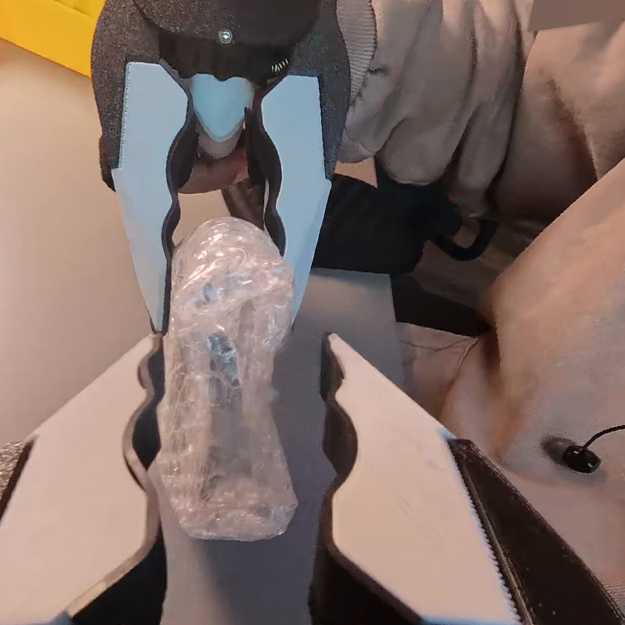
Which one is closer to the lens, point [64, 618] or point [207, 580], in this image? Answer: Point [64, 618]
Measure point [237, 320] to point [207, 580], straight line. (in m) Answer: 0.12 metres
Could you check which is nearer to the camera, point [82, 255] or point [280, 544]? Answer: Point [280, 544]
Is it more than 0.8 metres from the camera to point [45, 128]? Answer: No
Depth estimate for point [41, 455], please. (in m) Answer: 0.08 metres
Give me the direct distance from point [41, 455] to point [82, 255]. (in m) Answer: 0.24 metres
Could you tell me how far apart point [64, 618] and point [45, 128] really are in m? Answer: 0.41 metres
Report the depth value at point [237, 320]. (in m) Answer: 0.14 metres
